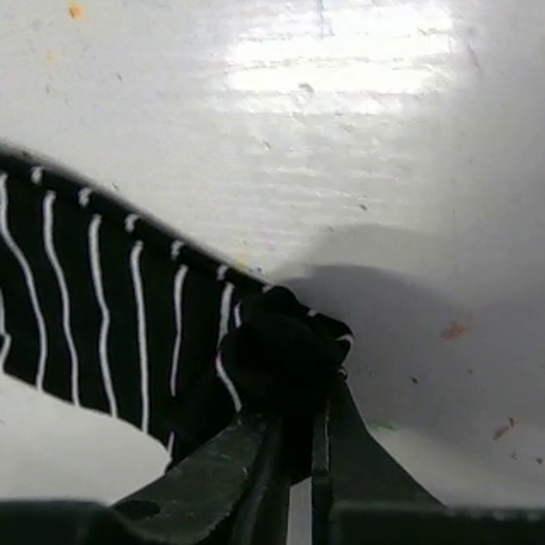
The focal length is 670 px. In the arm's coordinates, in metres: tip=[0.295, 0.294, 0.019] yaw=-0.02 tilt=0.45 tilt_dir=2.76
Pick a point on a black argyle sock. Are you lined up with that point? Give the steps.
Black argyle sock: pixel (16, 259)
Spot straight below the gripper: (320, 364)
Gap right in the image ~ -0.083 m
Gap up in the image ~ 0.008 m
Image right, in the arm's axes = (cos(yaw), sin(yaw)) = (cos(-0.02), sin(-0.02)) = (1.000, -0.020)
Image up, in the arm's axes = (-sin(yaw), cos(yaw)) = (0.020, 1.000)
Move = gap right * image right + gap up * image up = -0.083 * (1.000, -0.020) + 0.008 * (0.020, 1.000) = (-0.083, 0.010) m
New position = tip + move = (0.295, 0.294) + (-0.083, 0.010) = (0.212, 0.304) m
Distance to move = sqrt((-0.083)**2 + 0.010**2) = 0.084 m
Lined up (within 0.02 m)? 0.084 >= 0.02, so no
